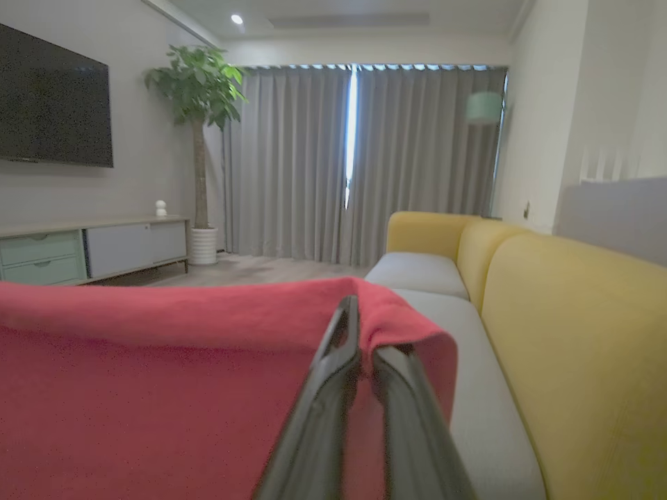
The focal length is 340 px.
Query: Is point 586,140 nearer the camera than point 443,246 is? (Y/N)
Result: Y
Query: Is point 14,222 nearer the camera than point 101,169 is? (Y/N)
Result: Y
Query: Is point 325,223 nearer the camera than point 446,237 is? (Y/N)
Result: N
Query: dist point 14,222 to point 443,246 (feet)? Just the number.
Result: 9.1
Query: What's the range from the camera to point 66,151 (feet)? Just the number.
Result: 7.5
